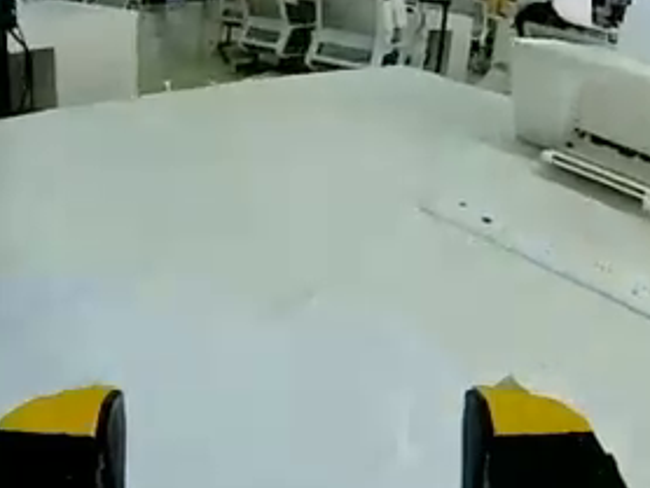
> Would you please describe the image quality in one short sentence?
The image is bright but somewhat blurry and low in detail.
> how far away is the spot at (321, 246) from the camera in this shot
I need it in centimeters. A rough figure will do.
36 cm
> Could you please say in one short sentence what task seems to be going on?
No specific task is clear; the open gripper is simply positioned over a mostly bare white surface.
> What's the 3D distance the spot at (314, 166) to the spot at (3, 173)? I need it in centimeters. A rough figure will do.
31 cm
> For the spot at (314, 166) and the spot at (379, 444), whose distance to the camera is larger?
The spot at (314, 166)
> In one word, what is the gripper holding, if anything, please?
Nothing
